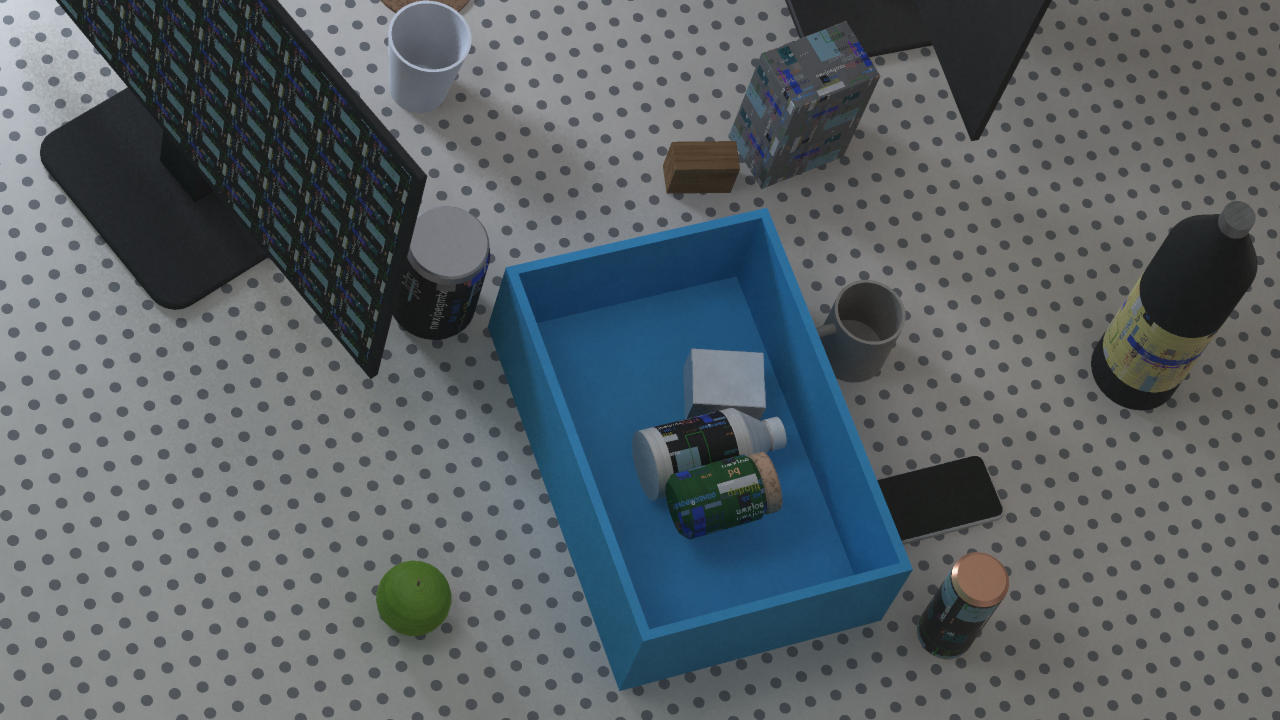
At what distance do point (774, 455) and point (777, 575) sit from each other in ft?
0.402

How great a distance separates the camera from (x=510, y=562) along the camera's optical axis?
124.69 inches

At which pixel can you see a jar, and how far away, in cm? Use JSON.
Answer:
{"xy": [442, 273], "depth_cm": 314.8}

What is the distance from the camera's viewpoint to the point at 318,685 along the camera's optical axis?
3081 mm

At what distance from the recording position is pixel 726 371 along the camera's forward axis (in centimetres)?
324.4

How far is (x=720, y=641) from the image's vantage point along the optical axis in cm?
309.9

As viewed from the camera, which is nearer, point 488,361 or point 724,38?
point 488,361

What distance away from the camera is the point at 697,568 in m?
3.195

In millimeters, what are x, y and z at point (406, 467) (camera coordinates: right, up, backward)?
(-215, -99, -3191)

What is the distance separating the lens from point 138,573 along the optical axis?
3098 mm

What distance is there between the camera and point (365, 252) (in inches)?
117.04

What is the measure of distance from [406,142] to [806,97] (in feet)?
1.285

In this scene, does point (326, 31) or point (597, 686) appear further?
point (326, 31)

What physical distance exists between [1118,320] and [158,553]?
0.928 metres

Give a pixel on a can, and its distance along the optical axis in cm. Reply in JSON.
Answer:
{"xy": [962, 605], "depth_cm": 309.5}

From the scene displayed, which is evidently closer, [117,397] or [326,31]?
[117,397]

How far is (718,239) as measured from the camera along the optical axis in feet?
10.659

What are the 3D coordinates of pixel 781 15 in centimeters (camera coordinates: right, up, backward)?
(14.2, 34.6, -348.9)

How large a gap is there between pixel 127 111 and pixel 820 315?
68.9 cm
